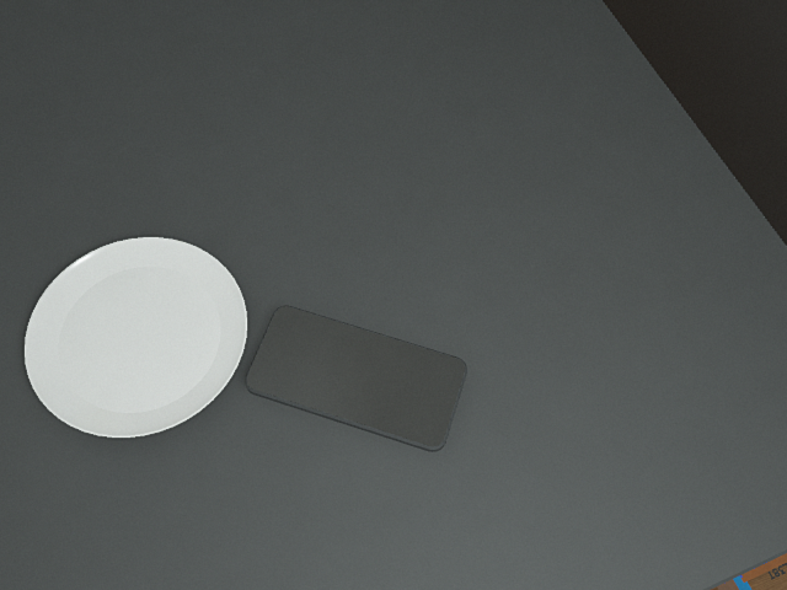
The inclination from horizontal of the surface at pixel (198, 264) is 24°.
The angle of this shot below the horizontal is 63°.
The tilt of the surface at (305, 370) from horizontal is 0°.
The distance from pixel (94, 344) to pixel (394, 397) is 9 inches.
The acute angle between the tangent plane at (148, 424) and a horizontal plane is 26°.
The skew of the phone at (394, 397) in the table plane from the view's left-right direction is 18°.
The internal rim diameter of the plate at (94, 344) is 6 inches.
